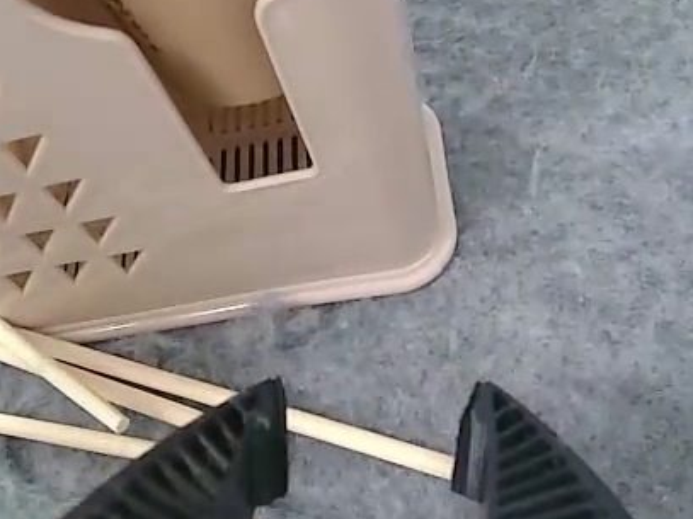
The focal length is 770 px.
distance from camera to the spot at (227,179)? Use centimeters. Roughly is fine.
Roughly 18 centimeters.
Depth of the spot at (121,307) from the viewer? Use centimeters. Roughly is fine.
Roughly 22 centimeters.
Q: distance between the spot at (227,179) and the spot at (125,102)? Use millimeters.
Roughly 35 millimeters.
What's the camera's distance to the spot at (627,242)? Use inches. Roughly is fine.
Roughly 8 inches.
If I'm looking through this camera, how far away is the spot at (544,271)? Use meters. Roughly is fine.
Roughly 0.20 meters.
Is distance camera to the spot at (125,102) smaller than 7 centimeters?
No.
